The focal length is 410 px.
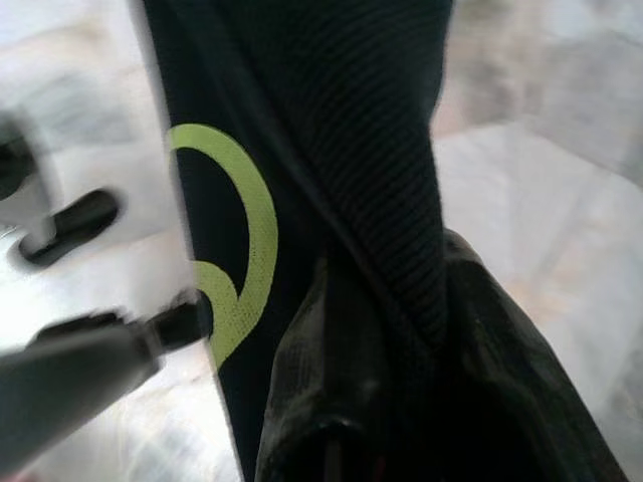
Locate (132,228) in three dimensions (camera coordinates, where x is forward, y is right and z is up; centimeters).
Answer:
(72.0, -33.4, 1.6)

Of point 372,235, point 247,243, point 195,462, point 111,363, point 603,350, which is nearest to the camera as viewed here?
point 372,235

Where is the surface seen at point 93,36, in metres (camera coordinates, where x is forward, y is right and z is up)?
(0.756, -0.424, 0.376)

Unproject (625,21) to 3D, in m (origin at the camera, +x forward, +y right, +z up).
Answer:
(0.909, 0.685, 0.485)

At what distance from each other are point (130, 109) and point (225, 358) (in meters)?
0.769

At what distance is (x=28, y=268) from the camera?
2.235ft

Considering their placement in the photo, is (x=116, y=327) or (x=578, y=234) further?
(x=578, y=234)

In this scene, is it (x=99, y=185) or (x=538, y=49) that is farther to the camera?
(x=538, y=49)

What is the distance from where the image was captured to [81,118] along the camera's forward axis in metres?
0.737

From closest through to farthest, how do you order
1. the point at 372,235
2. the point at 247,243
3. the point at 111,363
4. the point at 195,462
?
the point at 372,235, the point at 247,243, the point at 111,363, the point at 195,462

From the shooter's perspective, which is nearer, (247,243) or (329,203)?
(329,203)

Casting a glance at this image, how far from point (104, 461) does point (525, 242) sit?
87.3 cm

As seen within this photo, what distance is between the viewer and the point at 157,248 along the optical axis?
0.720 meters

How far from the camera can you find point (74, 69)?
74.6 cm

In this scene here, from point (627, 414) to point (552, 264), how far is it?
34.7 centimetres

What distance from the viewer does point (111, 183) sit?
727mm

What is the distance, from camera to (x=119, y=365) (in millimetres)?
352

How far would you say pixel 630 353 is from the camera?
845 millimetres

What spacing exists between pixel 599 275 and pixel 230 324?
962 millimetres

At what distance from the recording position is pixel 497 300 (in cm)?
6.0

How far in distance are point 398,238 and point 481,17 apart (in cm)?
99.6

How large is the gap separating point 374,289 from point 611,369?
1.015 m

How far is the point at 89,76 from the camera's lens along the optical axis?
0.748 meters
